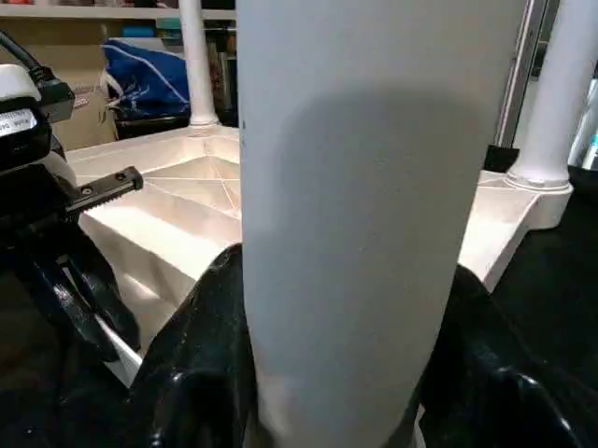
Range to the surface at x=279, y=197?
About 5.5 centimeters
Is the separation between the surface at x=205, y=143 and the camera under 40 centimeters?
No
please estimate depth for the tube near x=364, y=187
About 5.1 centimeters
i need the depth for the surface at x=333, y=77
About 4.6 centimeters
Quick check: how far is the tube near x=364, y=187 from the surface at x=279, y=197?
About 1.3 centimeters
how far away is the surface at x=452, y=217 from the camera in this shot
About 5.6 centimeters
